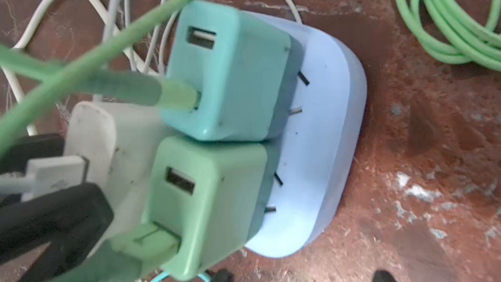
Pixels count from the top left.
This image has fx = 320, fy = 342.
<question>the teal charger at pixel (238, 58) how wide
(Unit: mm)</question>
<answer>around 49 mm</answer>
